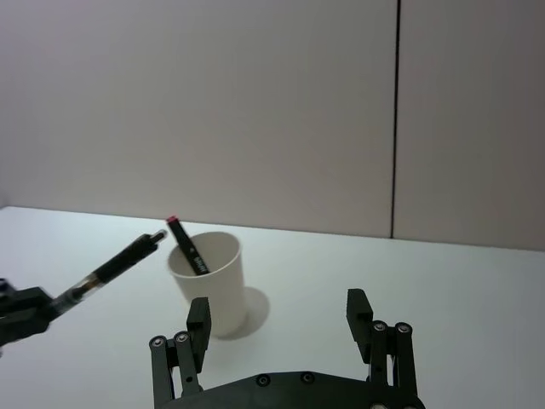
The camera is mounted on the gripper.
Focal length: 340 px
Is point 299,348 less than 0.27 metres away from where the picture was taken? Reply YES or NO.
NO
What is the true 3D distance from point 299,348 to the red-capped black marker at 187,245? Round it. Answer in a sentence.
I'd say 0.18 metres.
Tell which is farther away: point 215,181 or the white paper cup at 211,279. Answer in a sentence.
That would be point 215,181.
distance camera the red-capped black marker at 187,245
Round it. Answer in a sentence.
The red-capped black marker at 187,245 sits about 0.40 metres away.
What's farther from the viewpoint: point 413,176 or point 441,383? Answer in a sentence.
Point 413,176 is further.
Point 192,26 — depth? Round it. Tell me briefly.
Looks like 0.47 metres.
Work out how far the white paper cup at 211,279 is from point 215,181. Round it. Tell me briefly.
Close to 0.28 metres.
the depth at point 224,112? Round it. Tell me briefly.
Roughly 0.52 metres from the viewpoint.
